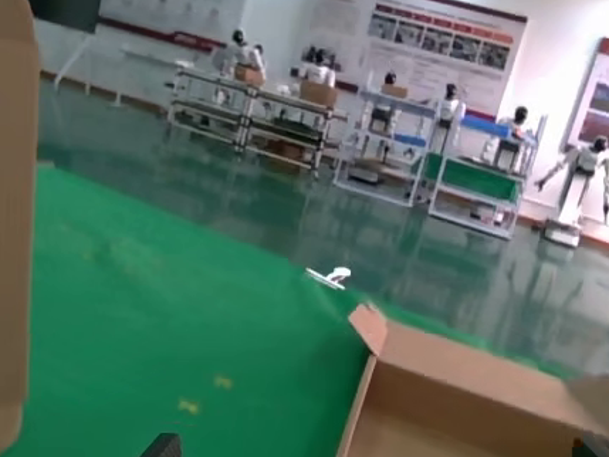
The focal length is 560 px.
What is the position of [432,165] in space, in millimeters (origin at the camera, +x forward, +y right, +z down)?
(5179, 1210, -598)

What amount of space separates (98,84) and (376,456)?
6540 mm

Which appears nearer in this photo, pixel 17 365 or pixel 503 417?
pixel 17 365

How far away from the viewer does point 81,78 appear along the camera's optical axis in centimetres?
635.8

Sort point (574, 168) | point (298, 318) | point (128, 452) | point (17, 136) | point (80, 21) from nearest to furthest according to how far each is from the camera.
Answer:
point (17, 136) → point (128, 452) → point (298, 318) → point (574, 168) → point (80, 21)

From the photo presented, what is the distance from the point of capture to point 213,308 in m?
0.650

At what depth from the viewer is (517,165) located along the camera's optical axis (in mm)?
4922

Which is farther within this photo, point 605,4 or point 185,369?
point 605,4

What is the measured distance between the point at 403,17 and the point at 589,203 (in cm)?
261.5

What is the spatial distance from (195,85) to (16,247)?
5.773 meters

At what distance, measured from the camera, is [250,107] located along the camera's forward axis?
5.486 meters

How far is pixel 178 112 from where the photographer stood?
5917mm

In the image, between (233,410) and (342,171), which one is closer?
(233,410)

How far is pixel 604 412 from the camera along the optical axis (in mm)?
523

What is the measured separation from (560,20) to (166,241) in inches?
217.06

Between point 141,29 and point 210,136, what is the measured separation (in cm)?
155.6

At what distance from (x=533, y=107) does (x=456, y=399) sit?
214.23 inches

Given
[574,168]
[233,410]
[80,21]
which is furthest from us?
[80,21]

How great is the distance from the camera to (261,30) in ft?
19.499

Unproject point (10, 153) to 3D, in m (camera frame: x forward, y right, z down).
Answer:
(0.340, -0.170, -0.044)

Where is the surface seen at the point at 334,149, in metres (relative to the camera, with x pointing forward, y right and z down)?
(5.551, 0.304, -0.786)

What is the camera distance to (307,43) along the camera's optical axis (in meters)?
5.843

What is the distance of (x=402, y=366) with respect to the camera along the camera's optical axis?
0.519 m
